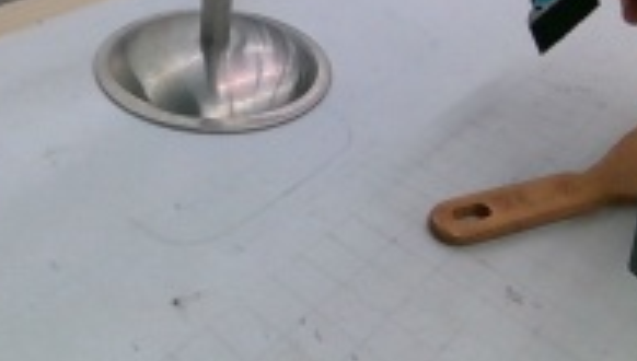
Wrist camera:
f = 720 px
[request] What is the true 3D distance from the spot at [346, 165] to the spot at [261, 244]? No need to be exact.
[reply] approximately 78 millimetres
[request] What's the camera's distance to the utensil seen at [530, 201]? No need to be exact.
[reply] approximately 368 millimetres
[request] Is the spot at [109, 155] nearer the camera than the spot at [155, 8], or is it the reverse?
[reply] the spot at [109, 155]
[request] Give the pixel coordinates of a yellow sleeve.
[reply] not visible
